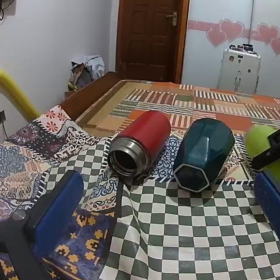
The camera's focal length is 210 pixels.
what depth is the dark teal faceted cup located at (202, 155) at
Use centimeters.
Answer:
Maybe 22.5 cm.
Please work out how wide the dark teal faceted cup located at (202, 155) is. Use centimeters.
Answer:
Somewhere near 6.0 cm.
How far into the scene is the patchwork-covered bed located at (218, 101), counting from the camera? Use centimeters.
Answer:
It's roughly 115.7 cm from the lens.
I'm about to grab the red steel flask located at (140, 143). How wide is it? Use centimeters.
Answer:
Somewhere near 5.7 cm.
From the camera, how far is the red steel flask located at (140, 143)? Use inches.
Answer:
About 9.6 in from the camera.
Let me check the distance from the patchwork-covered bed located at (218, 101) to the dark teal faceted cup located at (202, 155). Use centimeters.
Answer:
Roughly 97.2 cm.
